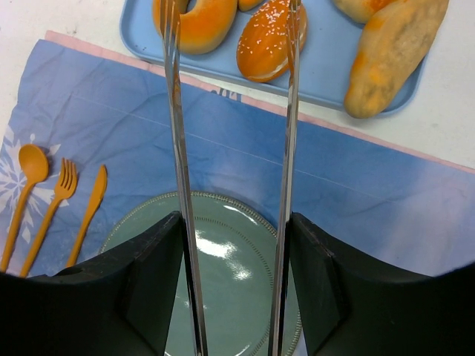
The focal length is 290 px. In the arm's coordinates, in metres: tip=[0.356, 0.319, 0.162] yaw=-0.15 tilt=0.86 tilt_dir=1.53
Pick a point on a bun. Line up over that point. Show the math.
Bun: pixel (269, 43)
Spot straight below the gripper: (255, 197)
Gap right in the image ≈ 0.015 m
Gap up in the image ≈ 0.137 m
Image right, in the arm's axes = (cos(yaw), sin(yaw)) = (cos(-0.15), sin(-0.15)) = (0.989, -0.149)
Image up, in the arm's axes = (-sin(yaw), cos(yaw)) = (0.149, 0.989)
Move = gap right · image right + gap up · image up = 0.015 · (0.989, -0.149) + 0.137 · (0.149, 0.989) = (0.035, 0.133) m
Target = tip + move = (0.356, 0.319) + (0.035, 0.133) = (0.391, 0.452) m
Length of the move = √(0.035² + 0.133²) = 0.138 m
Lined up before moving (within 0.02 m)? 0.138 ≥ 0.02, so no
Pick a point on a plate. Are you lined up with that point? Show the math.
Plate: pixel (223, 297)
Spot straight below the gripper: (255, 197)
Gap right in the image ≈ -0.035 m
Gap up in the image ≈ -0.103 m
Image right, in the arm's axes = (cos(yaw), sin(yaw)) = (cos(-0.15), sin(-0.15)) = (0.989, -0.149)
Image up, in the arm's axes = (-sin(yaw), cos(yaw)) = (0.149, 0.989)
Move = gap right · image right + gap up · image up = -0.035 · (0.989, -0.149) + (-0.103) · (0.149, 0.989) = (-0.050, -0.097) m
Target = tip + move = (0.356, 0.319) + (-0.050, -0.097) = (0.306, 0.222) m
Length of the move = √((-0.050)² + (-0.097)²) = 0.109 m
Lined up (within 0.02 m)? 0.109 ≥ 0.02, so no
